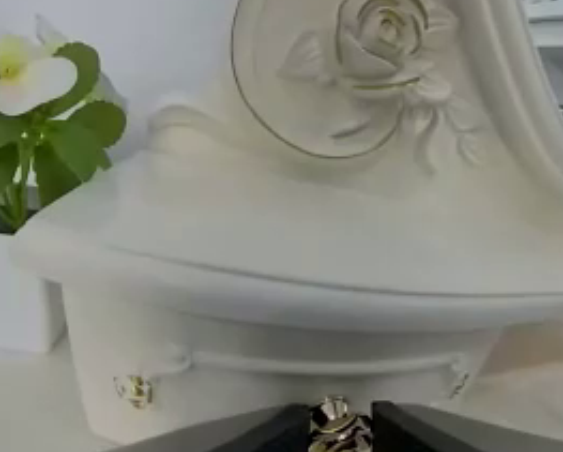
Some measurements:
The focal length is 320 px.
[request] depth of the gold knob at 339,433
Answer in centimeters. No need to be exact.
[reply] about 10 cm
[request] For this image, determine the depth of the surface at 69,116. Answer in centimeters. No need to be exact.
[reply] about 11 cm
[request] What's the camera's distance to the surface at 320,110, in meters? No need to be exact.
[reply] about 0.19 m
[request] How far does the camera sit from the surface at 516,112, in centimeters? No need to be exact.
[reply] about 19 cm
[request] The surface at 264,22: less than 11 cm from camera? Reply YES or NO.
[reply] NO
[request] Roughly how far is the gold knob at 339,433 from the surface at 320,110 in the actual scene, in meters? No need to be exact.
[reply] about 0.17 m
